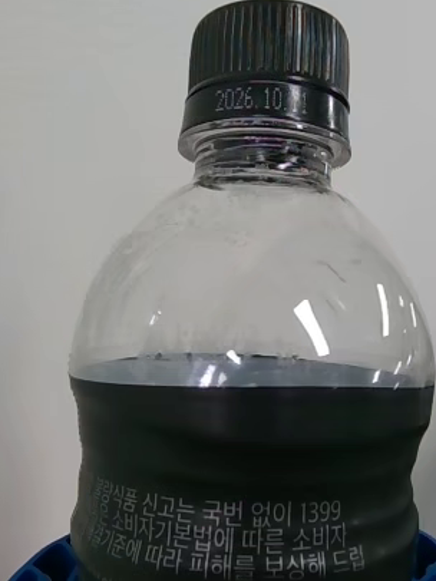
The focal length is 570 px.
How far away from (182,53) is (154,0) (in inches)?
0.98

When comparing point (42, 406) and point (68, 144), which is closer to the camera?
point (68, 144)

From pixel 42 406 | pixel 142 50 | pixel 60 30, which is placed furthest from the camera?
pixel 42 406

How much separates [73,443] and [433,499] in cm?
87.6

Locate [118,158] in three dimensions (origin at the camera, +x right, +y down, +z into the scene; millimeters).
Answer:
(-43, -57, 255)

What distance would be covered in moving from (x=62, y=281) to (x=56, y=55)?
0.091m

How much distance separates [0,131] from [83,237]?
57mm

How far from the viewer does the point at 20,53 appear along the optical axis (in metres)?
0.212

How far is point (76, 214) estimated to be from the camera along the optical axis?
0.249 meters

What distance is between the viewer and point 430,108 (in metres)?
0.434

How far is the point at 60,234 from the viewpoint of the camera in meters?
0.247

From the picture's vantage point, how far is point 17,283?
0.789 feet

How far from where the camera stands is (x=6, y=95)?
21.3 centimetres

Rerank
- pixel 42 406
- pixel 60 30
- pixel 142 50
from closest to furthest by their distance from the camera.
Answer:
pixel 60 30, pixel 142 50, pixel 42 406

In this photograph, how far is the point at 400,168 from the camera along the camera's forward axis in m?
0.434

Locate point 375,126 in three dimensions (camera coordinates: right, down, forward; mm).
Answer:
(107, -110, 389)

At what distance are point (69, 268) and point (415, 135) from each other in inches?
11.73

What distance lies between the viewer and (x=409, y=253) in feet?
1.647

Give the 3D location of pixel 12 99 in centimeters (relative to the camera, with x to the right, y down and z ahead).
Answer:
(-7.4, -6.9, 21.5)

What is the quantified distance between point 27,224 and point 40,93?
0.164 feet

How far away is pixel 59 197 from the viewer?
0.791 feet

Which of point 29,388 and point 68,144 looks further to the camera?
point 29,388

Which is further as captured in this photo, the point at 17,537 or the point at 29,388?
the point at 17,537
